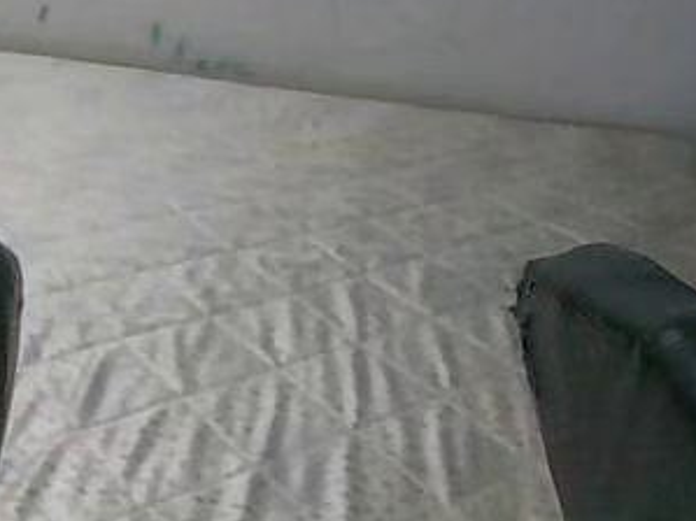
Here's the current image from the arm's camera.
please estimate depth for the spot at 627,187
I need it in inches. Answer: It's about 51.5 in away.
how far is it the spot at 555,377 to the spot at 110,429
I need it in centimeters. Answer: Roughly 67.3 cm in a straight line.
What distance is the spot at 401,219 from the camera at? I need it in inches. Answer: That's 44.7 in.
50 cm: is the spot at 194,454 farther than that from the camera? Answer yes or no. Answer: yes
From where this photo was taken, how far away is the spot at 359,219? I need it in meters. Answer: Looks like 1.118 m.
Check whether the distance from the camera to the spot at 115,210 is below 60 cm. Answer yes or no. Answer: no
